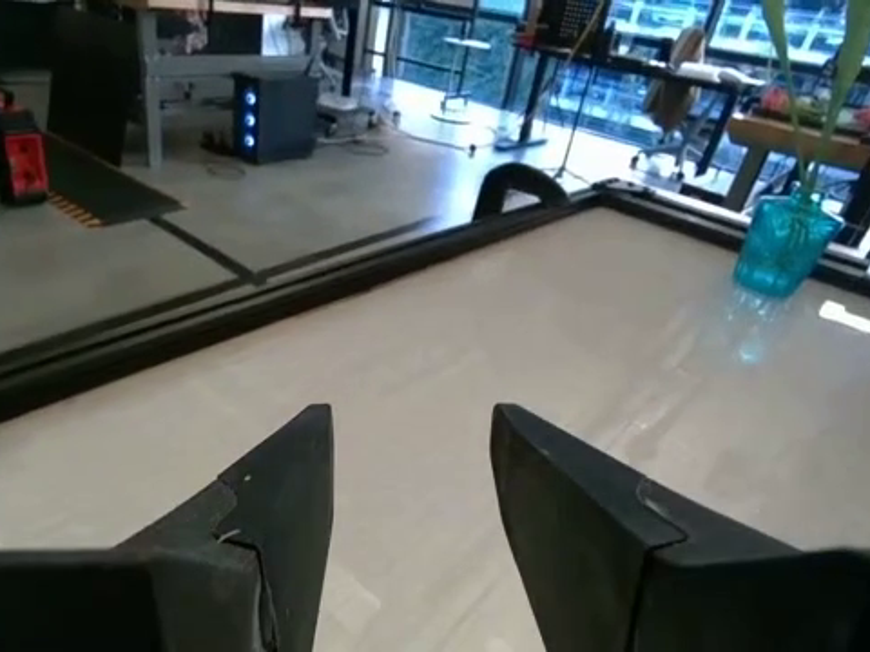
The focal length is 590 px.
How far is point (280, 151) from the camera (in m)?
3.600
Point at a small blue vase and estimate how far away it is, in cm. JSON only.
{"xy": [794, 229], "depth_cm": 52.2}
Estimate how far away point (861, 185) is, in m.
1.600
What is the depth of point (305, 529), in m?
0.079
